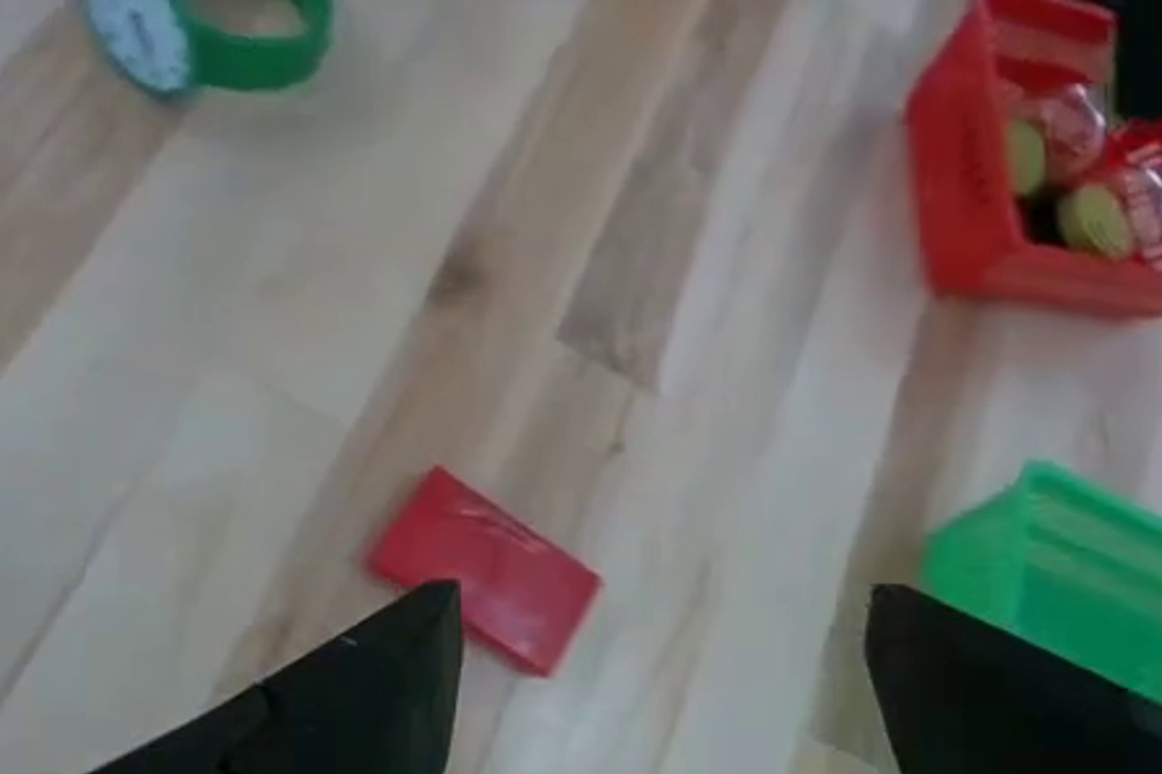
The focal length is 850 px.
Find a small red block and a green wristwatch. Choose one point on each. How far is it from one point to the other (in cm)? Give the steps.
Small red block: at (457, 538), depth ≈ 24.4 cm
Green wristwatch: at (165, 48), depth ≈ 23.9 cm
Offset in the image plane ≈ 16.3 cm
Depth offset = 24.4 - 23.9 = 0.5 cm
Straight-line distance = √(offset in the image plane² + depth offset²) = √(16.3² + 0.5²) = 16.3 cm
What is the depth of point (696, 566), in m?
0.286
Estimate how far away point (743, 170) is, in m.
0.328
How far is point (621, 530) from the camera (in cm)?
27.9
